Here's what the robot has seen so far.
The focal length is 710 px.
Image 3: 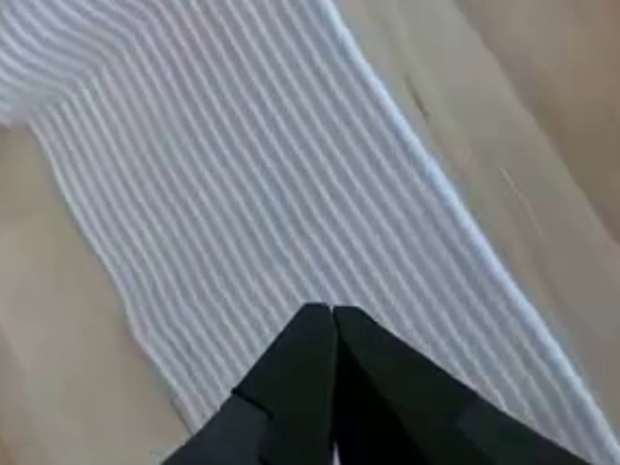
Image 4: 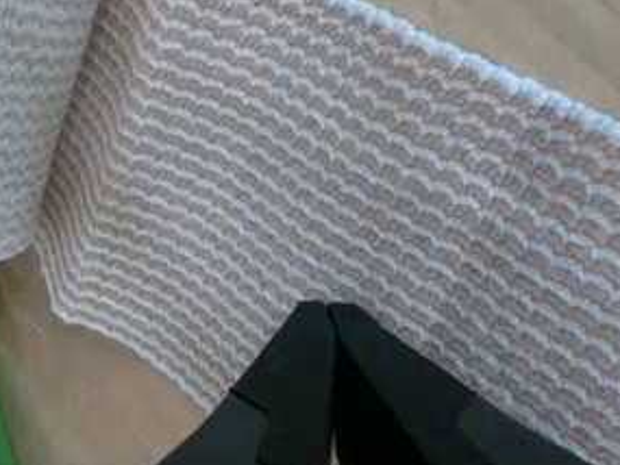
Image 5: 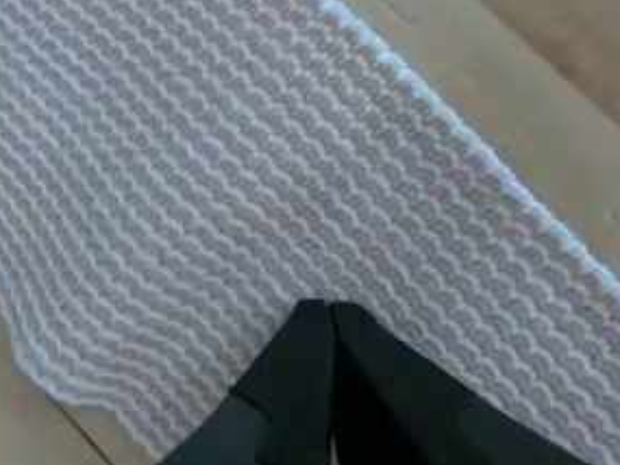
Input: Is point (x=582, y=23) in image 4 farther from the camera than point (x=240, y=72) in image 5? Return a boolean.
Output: False
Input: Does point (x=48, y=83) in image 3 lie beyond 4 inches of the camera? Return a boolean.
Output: True
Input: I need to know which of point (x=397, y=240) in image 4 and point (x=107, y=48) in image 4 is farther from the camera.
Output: Point (x=107, y=48) in image 4
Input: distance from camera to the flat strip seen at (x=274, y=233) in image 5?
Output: Approx. 4.4 inches
